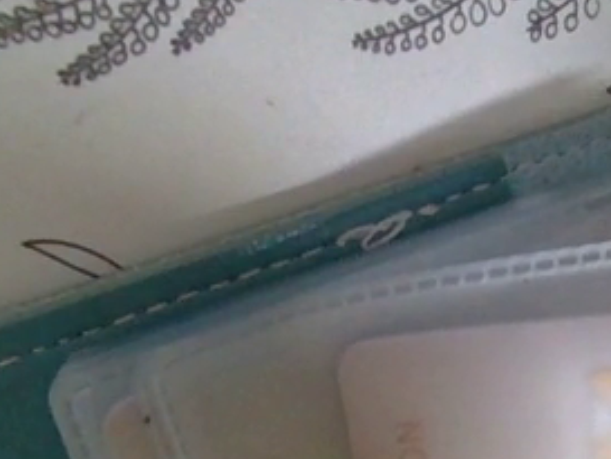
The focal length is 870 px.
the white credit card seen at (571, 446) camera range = 3.4 inches
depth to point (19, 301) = 3.1 inches
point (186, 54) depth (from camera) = 3.0 inches
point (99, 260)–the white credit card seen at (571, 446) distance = 2.0 inches
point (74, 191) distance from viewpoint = 3.0 inches
